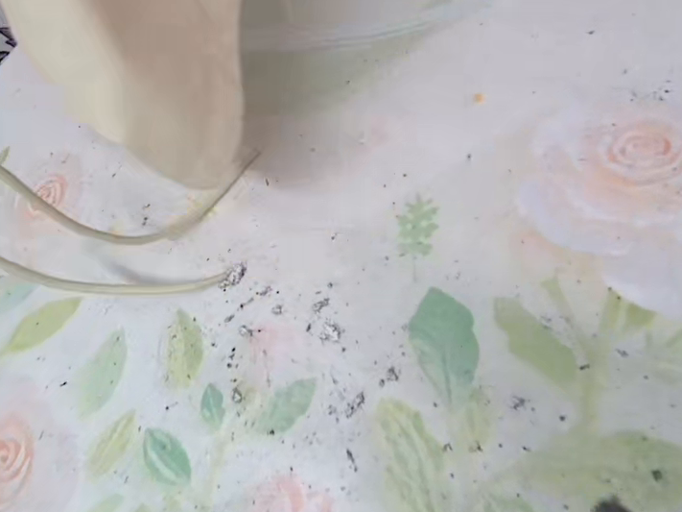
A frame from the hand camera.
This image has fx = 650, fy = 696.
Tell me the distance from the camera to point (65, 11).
Approx. 23.4 cm.
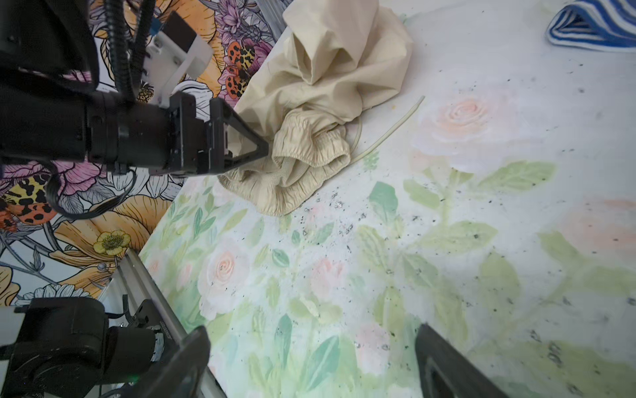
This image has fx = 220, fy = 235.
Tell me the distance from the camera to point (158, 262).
Approx. 44.9 cm.
